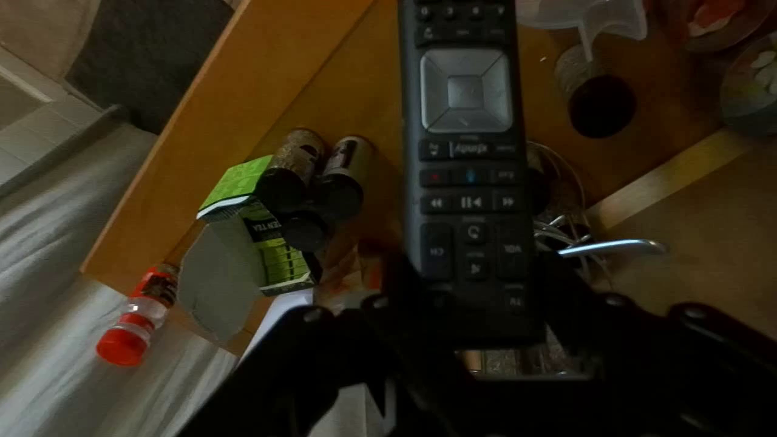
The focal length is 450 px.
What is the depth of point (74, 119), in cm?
143.1
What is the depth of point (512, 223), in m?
0.16
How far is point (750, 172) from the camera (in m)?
0.38
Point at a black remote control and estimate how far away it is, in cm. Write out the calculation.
Position in the image: (468, 205)
Edge pixels: (405, 177), (526, 166)
Size in pixels = √((526 - 405)² + (177 - 166)²) = 121 px
Actual size ≈ 4.5 cm
Distance = focal length × actual size / size in pixels = 450 × 4.5 / 121 = 16.7 cm
